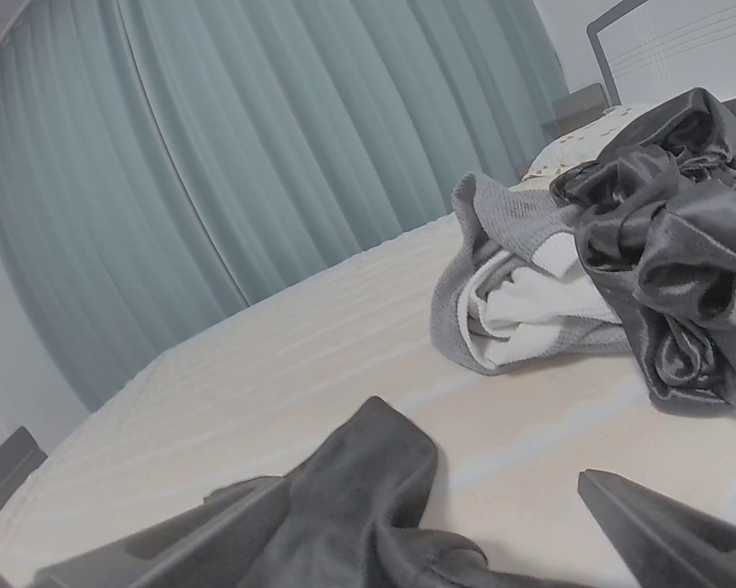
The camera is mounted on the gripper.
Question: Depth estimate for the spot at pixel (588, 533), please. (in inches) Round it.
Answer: 3 in

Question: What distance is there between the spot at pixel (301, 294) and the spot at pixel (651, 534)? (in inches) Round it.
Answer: 32 in

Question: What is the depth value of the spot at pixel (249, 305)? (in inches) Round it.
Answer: 59 in

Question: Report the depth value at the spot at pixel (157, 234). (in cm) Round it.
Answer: 143 cm

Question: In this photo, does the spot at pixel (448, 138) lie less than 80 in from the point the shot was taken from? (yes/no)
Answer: yes

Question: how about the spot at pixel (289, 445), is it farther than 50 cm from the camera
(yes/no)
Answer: no

